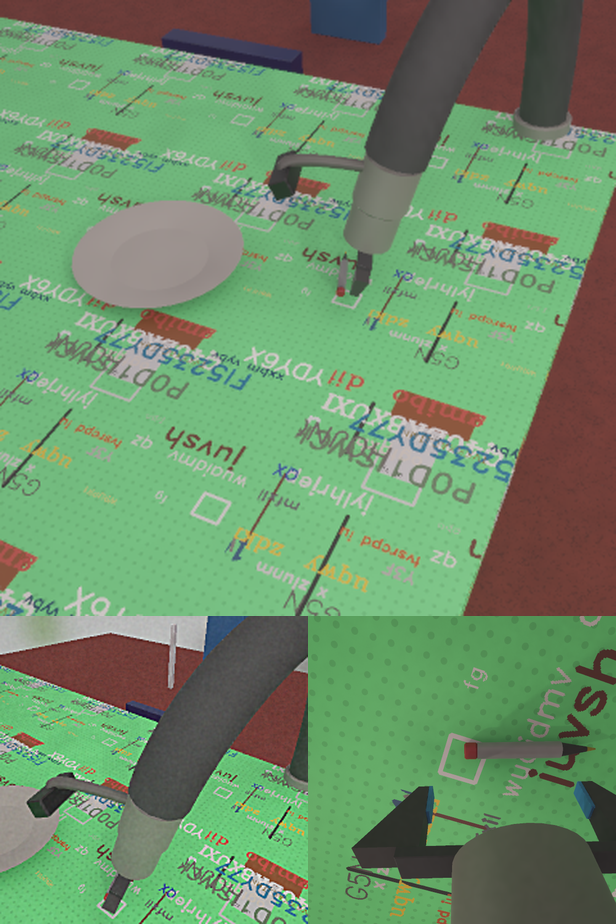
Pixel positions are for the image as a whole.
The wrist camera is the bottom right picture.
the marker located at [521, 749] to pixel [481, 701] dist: 4 cm
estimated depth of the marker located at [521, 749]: 16 cm
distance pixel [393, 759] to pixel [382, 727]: 2 cm
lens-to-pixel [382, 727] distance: 17 cm
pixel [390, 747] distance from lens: 17 cm
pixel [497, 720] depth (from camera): 16 cm
